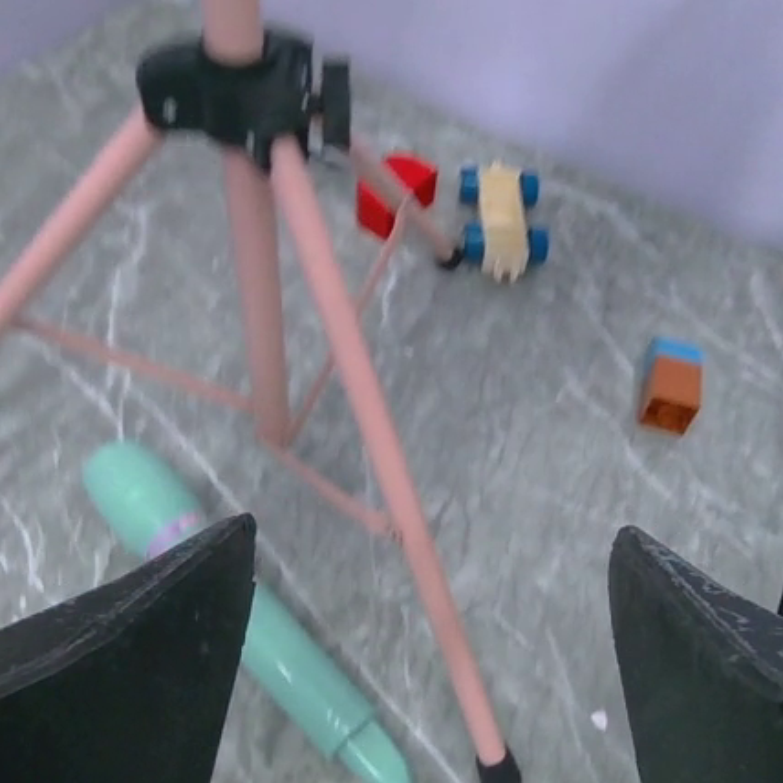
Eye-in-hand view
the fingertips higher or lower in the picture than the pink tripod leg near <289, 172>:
Lower.
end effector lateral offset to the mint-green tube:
Left 157 millimetres.
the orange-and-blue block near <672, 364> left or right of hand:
Right.
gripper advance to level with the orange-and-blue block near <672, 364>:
291 millimetres.
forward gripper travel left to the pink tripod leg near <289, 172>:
155 millimetres.
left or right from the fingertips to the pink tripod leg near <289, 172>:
Left.
